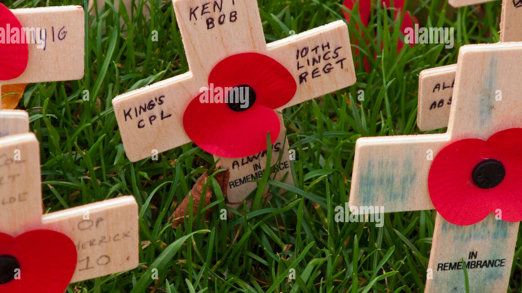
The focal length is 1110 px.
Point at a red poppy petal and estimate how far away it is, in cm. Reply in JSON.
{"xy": [230, 127], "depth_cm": 30.0}
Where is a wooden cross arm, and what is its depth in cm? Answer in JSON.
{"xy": [394, 171], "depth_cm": 27.1}
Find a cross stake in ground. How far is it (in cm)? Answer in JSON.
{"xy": [218, 41], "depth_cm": 28.8}
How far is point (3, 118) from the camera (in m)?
0.258
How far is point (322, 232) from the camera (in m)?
0.311
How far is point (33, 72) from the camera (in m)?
0.301
